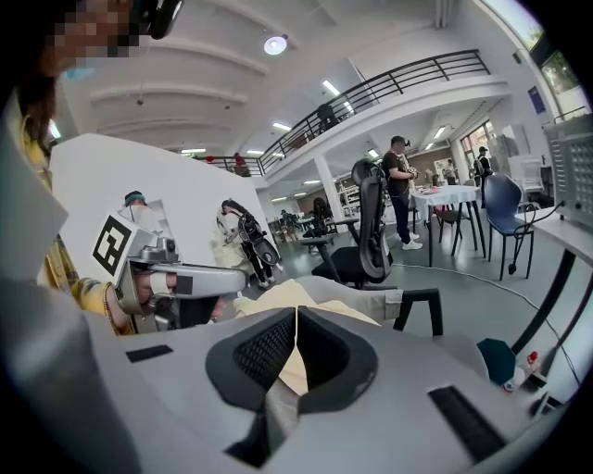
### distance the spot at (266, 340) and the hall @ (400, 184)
~2.12 meters

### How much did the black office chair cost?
Can't tell from the photo.

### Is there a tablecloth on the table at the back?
Yes, a light-colored cloth covers it.

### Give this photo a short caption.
Gripper's view of a bright, open workspace

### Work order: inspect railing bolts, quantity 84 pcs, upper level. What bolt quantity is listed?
84 pcs

